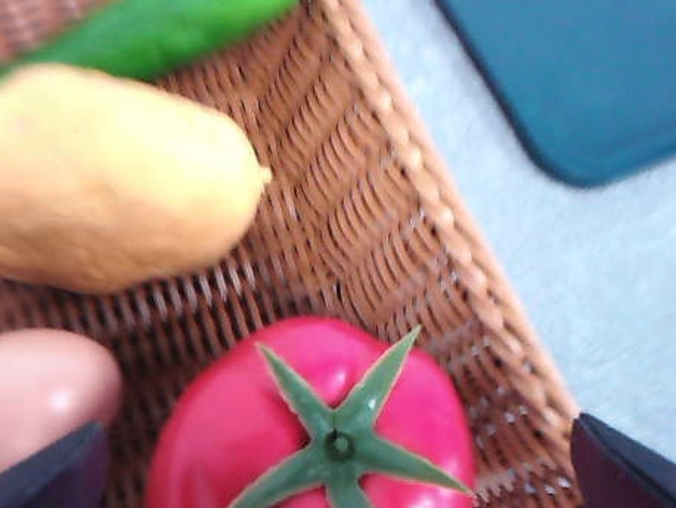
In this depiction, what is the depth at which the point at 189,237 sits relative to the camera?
0.651 feet

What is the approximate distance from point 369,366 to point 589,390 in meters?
0.119

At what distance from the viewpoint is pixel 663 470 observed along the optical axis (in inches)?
3.87

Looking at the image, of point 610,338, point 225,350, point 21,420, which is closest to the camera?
point 21,420

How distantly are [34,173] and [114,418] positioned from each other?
0.073 metres

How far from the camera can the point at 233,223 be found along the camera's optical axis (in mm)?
209

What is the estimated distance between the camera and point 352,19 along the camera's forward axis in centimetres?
22.3

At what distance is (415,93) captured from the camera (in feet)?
0.959

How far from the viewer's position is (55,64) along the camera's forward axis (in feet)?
0.773

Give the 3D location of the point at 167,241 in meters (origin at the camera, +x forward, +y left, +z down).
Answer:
(0.195, 0.049, -0.004)

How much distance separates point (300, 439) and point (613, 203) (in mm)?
187

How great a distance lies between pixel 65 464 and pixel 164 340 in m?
0.122

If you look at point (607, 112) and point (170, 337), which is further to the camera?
point (607, 112)

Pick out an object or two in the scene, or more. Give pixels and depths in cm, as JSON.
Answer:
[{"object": "green pepper", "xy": [176, 12], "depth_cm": 22.4}, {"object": "yellow-orange fruit", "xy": [87, 176], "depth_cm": 18.4}, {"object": "tomato", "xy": [309, 474], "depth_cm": 14.4}]

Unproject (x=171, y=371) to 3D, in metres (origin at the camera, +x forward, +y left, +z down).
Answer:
(0.222, 0.055, 0.039)

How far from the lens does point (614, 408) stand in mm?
241

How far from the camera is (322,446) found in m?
0.147

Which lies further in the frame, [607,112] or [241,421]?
[607,112]
